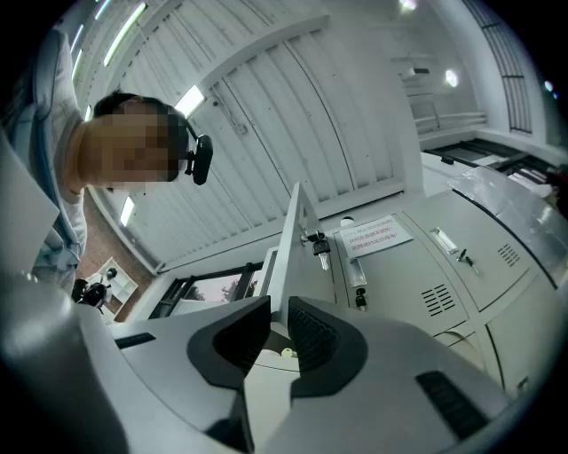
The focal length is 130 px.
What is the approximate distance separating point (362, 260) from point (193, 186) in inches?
83.18

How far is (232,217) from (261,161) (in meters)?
0.92

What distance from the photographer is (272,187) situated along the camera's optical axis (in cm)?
155.4

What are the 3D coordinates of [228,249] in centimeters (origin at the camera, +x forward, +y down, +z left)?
(196.3, 28.0, 79.3)

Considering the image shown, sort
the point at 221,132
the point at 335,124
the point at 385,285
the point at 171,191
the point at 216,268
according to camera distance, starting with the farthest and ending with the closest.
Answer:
the point at 216,268, the point at 171,191, the point at 221,132, the point at 335,124, the point at 385,285

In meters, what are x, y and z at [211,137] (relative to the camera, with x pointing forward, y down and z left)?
(1.279, -1.090, 0.802)

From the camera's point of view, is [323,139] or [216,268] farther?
[216,268]

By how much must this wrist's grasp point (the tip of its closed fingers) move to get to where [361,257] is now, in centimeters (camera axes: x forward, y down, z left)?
(26.5, 2.8, -25.5)

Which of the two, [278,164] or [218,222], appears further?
[218,222]

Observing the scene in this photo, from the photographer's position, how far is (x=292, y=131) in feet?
3.83

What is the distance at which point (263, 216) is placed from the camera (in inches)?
71.48

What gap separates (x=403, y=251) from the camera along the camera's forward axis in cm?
30.4

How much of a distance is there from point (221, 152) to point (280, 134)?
723mm

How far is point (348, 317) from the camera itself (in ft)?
0.21

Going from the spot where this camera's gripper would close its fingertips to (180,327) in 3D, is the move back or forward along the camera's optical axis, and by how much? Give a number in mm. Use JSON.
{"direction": "back", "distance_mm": 60}

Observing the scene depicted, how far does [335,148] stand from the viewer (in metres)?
1.19

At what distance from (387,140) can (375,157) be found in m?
0.22

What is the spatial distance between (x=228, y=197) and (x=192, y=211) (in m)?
0.78

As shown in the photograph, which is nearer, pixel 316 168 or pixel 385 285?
pixel 385 285

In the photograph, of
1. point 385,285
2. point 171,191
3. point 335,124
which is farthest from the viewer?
point 171,191

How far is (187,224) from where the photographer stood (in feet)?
7.02

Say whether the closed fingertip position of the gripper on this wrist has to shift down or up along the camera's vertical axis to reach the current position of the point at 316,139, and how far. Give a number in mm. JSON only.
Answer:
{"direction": "up", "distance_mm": 978}

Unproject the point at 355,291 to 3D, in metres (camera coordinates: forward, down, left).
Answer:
(0.304, 0.155, -0.193)

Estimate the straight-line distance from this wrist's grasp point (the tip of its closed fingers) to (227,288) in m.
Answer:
2.09

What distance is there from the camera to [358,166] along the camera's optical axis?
1.24 m

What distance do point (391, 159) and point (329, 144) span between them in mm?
708

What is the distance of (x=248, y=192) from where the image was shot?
5.373ft
